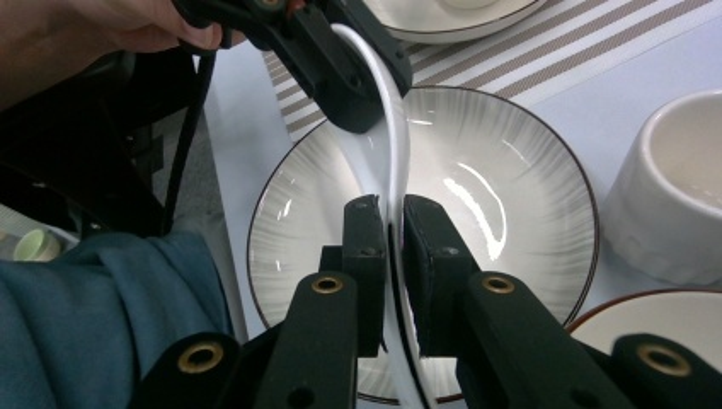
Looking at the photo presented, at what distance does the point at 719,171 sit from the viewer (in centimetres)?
17.2

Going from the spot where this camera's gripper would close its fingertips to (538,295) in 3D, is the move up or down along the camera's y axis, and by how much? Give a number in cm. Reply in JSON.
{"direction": "down", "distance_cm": 3.6}

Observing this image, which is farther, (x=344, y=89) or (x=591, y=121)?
(x=591, y=121)

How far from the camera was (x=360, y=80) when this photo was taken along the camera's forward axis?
115 millimetres

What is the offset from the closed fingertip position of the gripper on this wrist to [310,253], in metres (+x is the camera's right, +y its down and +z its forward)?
(-0.039, 0.023, 0.116)

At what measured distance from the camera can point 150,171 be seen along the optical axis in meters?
1.43

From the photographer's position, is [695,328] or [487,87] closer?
[695,328]

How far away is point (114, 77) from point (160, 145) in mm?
1342

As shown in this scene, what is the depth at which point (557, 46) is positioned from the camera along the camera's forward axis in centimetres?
27.4

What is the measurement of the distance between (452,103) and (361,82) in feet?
0.43

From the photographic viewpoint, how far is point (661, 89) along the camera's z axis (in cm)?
23.3

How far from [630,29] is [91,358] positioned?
0.41 metres

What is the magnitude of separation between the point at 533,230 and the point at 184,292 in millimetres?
232

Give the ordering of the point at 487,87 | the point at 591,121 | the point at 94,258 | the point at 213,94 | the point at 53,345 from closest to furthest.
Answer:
the point at 53,345, the point at 591,121, the point at 487,87, the point at 94,258, the point at 213,94

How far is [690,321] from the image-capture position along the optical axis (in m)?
0.11

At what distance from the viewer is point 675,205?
0.14 m

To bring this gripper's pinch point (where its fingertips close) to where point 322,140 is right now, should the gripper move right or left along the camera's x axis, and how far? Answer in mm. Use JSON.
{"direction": "left", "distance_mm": 33}

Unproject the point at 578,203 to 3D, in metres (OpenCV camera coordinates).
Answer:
(0.103, 0.000, 0.174)

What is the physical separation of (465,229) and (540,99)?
117 millimetres

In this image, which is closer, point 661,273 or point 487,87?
point 661,273

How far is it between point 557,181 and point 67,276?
304 millimetres

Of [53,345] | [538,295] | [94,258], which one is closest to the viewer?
[538,295]

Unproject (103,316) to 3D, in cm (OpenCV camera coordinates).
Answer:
(-15.8, 6.9, 22.7)

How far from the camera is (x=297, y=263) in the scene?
0.22 m

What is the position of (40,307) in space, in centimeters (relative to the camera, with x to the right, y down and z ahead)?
(-18.3, 5.9, 21.0)

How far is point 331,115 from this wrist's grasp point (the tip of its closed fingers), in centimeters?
4.2

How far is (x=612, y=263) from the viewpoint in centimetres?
18.9
